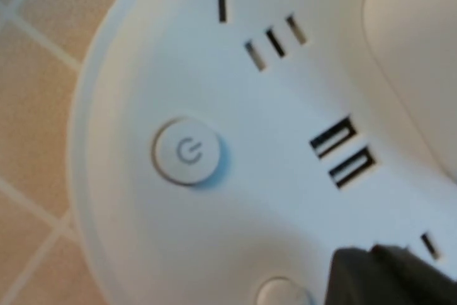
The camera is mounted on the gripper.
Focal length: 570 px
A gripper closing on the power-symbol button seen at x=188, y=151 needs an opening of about 15 mm.
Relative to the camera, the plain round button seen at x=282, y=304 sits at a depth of 131 mm.
